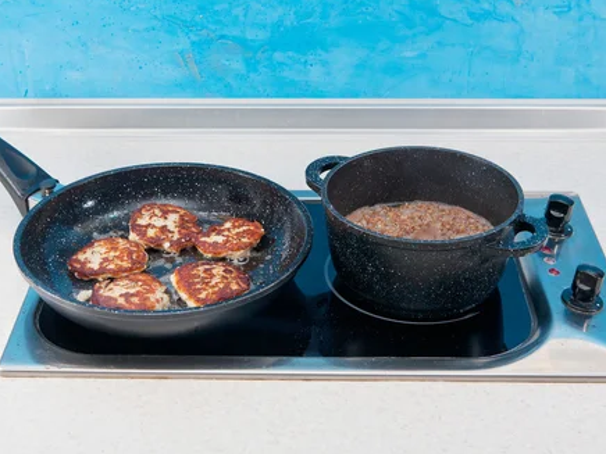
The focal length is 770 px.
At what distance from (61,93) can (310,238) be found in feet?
2.33

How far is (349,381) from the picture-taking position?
0.84m

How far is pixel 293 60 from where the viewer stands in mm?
1371

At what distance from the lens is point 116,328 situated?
2.71 ft

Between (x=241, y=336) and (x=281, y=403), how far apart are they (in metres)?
0.11

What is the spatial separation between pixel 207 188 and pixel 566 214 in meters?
0.51

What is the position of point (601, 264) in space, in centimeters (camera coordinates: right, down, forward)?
(39, 5, 102)

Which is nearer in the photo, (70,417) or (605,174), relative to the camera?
(70,417)

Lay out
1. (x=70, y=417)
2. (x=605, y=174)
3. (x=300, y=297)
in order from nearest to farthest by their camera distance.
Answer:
(x=70, y=417) < (x=300, y=297) < (x=605, y=174)

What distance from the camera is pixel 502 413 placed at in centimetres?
80

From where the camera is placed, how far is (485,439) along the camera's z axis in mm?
765

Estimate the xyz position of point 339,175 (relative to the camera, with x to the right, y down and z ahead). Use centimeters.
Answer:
(5, -6, 97)

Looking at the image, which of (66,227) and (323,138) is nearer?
(66,227)

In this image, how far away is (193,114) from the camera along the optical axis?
140cm

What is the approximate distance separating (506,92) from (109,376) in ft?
2.97

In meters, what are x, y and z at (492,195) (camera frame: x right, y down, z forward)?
(0.24, -0.04, 1.00)

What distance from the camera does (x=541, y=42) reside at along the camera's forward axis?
134 cm

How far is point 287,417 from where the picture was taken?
0.79 m

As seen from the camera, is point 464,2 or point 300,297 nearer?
point 300,297

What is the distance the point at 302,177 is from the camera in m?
1.28

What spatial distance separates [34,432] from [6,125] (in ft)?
2.62

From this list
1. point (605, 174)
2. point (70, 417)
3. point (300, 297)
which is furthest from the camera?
point (605, 174)

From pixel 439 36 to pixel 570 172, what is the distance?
0.32 meters
